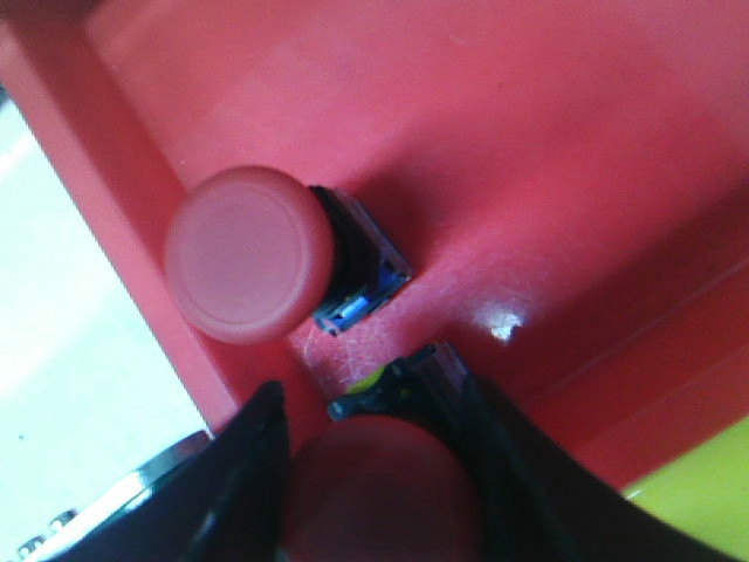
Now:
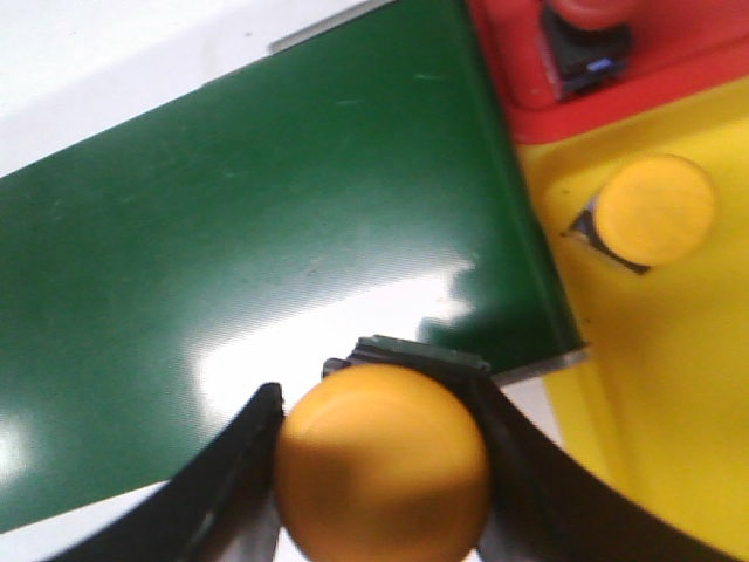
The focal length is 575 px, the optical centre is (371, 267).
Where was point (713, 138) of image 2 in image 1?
[678, 472]
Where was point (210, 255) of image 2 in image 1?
out of view
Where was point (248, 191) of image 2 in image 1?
out of view
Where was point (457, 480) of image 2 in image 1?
moved
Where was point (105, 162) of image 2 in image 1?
out of view
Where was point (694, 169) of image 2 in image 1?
out of view
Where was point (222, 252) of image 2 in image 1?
out of view
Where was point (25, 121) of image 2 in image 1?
out of view
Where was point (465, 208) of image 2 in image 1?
out of view
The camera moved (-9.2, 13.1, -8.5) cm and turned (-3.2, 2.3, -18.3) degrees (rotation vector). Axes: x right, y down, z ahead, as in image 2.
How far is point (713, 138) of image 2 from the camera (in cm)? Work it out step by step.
In image 1: (678, 472)
Lens distortion: small
With the camera's turn undone = (678, 472) rotated by (3.2, -2.3, 18.3) degrees = (572, 512)
Disparity in y = 512 - 138 = 374 px
Pixels from centre = 512 - 267 = 245 px
Depth = (focal length · move down - pixels from centre · move ahead) / disparity = (575 · 13.1 - 245 · (-8.5)) / 374 = (7532.5 - (-2082.5)) / 374 = 9615 / 374 = 25.7 cm
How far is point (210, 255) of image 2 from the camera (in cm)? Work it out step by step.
In image 1: out of view, so can't triangulate
Depth ≈ 23.7 cm
